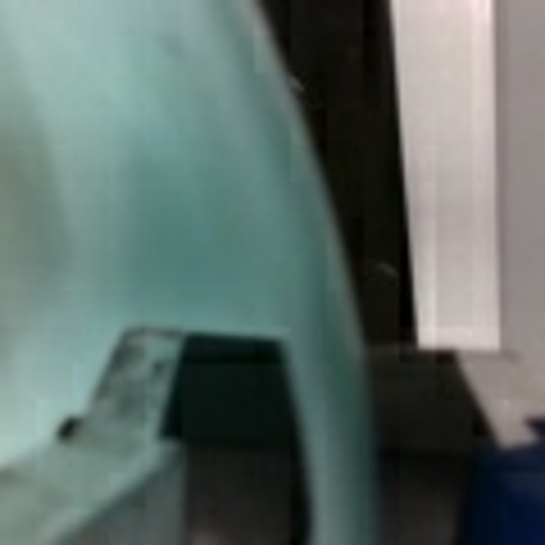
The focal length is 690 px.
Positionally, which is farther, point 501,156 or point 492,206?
point 501,156

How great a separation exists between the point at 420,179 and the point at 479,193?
0.014 metres

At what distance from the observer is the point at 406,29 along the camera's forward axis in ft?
0.463

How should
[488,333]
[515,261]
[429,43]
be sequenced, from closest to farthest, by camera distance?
[429,43] < [488,333] < [515,261]

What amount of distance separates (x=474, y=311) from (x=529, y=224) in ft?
0.121

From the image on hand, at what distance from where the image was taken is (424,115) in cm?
14.8

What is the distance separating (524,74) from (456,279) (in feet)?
0.174

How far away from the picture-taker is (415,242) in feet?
0.527

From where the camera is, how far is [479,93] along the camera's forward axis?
0.145 meters

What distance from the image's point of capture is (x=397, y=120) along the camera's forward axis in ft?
0.494

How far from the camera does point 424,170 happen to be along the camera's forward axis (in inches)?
6.04

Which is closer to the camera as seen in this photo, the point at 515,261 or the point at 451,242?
the point at 451,242

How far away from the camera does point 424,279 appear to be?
0.164 metres

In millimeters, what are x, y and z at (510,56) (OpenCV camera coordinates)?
(52, -57, 168)

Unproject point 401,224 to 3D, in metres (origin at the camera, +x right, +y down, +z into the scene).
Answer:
(0.025, -0.016, 0.160)

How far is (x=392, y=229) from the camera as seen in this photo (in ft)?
0.529

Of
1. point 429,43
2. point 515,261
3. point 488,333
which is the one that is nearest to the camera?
point 429,43

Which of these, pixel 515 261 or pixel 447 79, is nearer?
pixel 447 79

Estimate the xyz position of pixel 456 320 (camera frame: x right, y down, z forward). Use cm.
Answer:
(3.9, 0.6, 16.8)

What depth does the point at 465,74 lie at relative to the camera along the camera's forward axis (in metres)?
0.144

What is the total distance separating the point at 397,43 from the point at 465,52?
0.014 metres

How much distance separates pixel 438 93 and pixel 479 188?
0.023m
